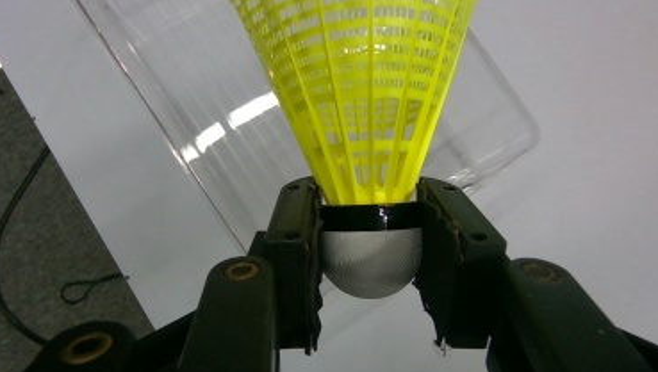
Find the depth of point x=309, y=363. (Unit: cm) ~24.5 cm.
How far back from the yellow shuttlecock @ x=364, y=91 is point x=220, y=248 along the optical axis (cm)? ~17.9 cm.
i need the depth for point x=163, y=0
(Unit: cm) ~27.2 cm.
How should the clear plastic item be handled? Lift it gently by its edges so the clear plastic doesn't get scratched or cracked.
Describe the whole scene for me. A black two-fingered gripper holds a bright yellow shuttlecock by its base. Behind it, a clear plastic tray lies on a white surface. At the left there is a grey floor with a dark cable on it.
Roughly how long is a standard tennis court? About 24 metres
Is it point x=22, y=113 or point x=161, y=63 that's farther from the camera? Point x=22, y=113.
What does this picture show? It shows a black gripper holding a yellow plastic shuttlecock above a clear tray on a white surface.
